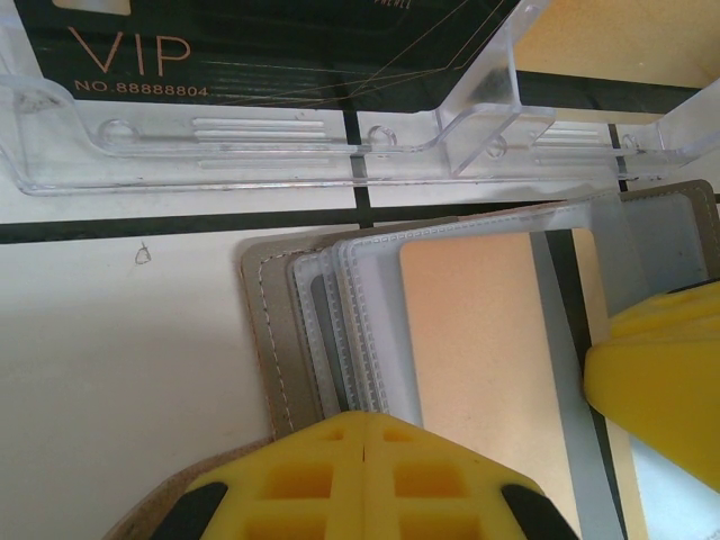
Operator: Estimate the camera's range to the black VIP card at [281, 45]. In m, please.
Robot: 0.09
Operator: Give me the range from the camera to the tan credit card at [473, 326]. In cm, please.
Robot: 10
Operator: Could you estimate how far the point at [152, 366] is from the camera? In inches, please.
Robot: 3
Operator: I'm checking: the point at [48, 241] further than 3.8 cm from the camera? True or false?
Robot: true
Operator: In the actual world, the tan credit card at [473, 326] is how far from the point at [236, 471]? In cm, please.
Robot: 6
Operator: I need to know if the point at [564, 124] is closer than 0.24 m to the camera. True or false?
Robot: true
